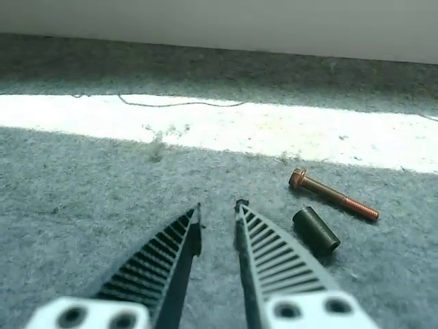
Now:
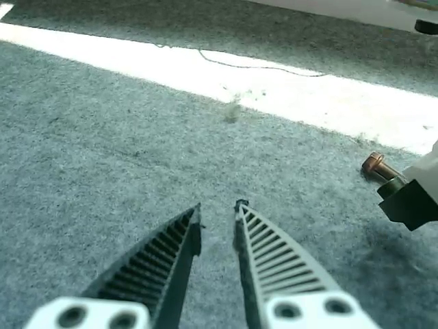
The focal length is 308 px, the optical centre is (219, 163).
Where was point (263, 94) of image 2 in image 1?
[187, 128]
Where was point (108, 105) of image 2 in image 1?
[21, 164]
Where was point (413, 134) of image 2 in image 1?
[331, 146]
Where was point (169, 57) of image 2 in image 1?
[88, 106]
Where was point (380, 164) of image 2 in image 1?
[304, 178]
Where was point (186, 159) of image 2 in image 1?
[111, 207]
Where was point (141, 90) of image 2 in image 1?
[58, 142]
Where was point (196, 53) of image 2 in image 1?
[115, 99]
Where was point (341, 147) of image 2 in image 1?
[268, 168]
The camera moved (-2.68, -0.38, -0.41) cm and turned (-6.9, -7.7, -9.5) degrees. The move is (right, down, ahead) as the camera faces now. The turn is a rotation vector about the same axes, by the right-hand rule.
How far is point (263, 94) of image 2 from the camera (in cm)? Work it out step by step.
In image 1: (187, 128)
Lens distortion: small
Without the rotation = (187, 128) rotated by (6.9, 7.7, 9.5) degrees = (238, 89)
Parallax in x = 238 − 263 = -25 px
Pixels from centre = 238 − 219 = 19 px
Depth = (focal length × move right − pixels from centre × move ahead) / parallax = (308 × (-2.68) − 19 × (-0.41)) / (-25) = (-825.44 − (-7.79)) / (-25) = -817.65 / (-25) = 32.7 cm
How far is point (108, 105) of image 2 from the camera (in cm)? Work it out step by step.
In image 1: (21, 164)
Lens distortion: small
Without the rotation = (21, 164) rotated by (6.9, 7.7, 9.5) degrees = (78, 101)
Parallax in x = 78 − 108 = -30 px
Pixels from centre = 78 − 219 = -141 px
Depth = (focal length × move right − pixels from centre × move ahead) / parallax = (308 × (-2.68) − (-141) × (-0.41)) / (-30) = (-825.44 − 57.81) / (-30) = -883.25 / (-30) = 29.4 cm
